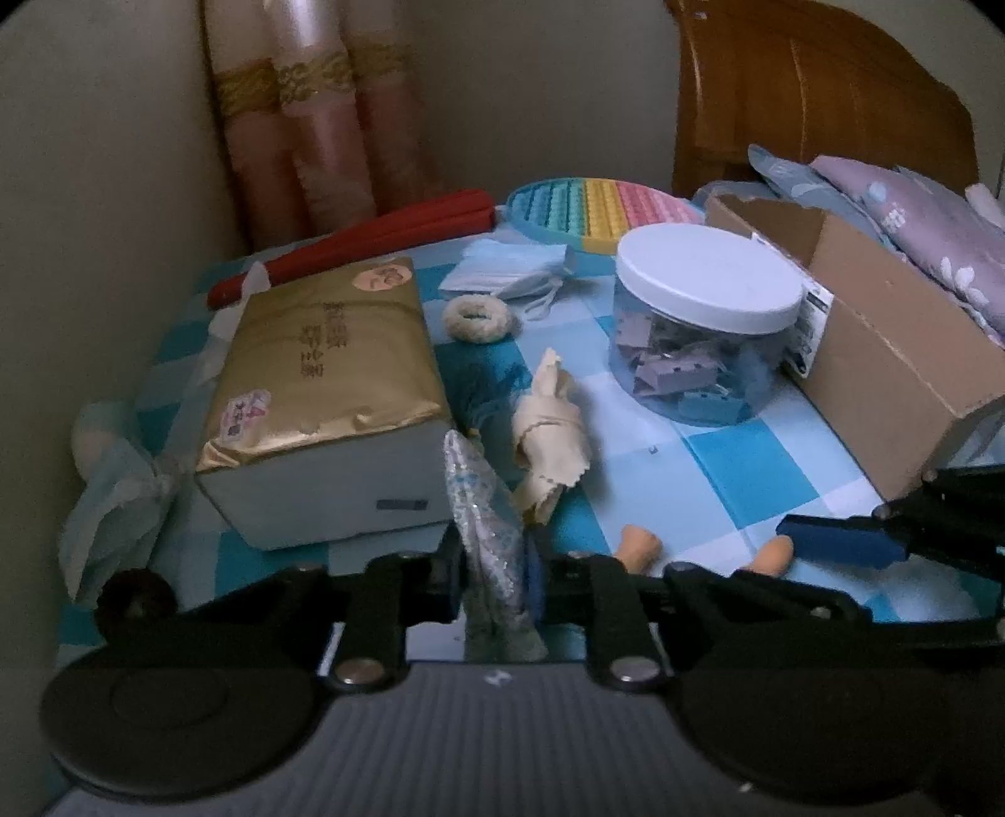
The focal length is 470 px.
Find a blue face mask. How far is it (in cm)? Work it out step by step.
Location: (494, 268)
Edges: (461, 259), (560, 285)
Apparent span = √((560 - 461)² + (285 - 259)²) = 102 px
Physical span ≈ 6.9 cm
Distance from the camera = focal length · physical span / apparent span = 470 · 6.9 / 102 = 31.8 cm
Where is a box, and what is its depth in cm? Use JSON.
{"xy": [330, 421], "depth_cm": 14.7}
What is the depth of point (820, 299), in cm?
19.2
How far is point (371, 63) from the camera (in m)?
0.428
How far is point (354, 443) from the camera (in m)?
0.148
